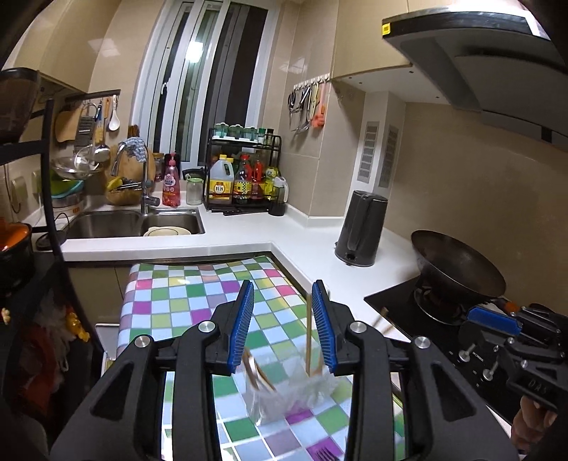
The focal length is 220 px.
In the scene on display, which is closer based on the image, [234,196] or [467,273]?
[467,273]

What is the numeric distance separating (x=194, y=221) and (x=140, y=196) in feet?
1.08

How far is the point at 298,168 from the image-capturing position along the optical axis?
1.05 metres

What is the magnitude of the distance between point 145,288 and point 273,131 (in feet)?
3.61

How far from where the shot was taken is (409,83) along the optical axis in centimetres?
58.4

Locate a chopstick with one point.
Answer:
(308, 337)

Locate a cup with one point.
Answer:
[284,394]

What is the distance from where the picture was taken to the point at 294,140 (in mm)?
1065

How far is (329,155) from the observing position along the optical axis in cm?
92.0

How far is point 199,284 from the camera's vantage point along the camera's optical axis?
0.57 m

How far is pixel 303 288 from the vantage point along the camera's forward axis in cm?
66.5

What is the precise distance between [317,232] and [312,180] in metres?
0.24

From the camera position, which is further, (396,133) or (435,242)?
(396,133)

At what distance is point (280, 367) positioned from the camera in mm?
377

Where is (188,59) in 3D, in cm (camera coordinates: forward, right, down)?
(91.4, -57.6, -102.9)

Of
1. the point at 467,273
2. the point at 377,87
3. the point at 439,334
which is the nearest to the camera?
the point at 439,334

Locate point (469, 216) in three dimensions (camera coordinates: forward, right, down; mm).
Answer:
(618, 716, -56)

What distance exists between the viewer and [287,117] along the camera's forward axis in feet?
3.66

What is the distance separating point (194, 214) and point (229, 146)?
397 millimetres
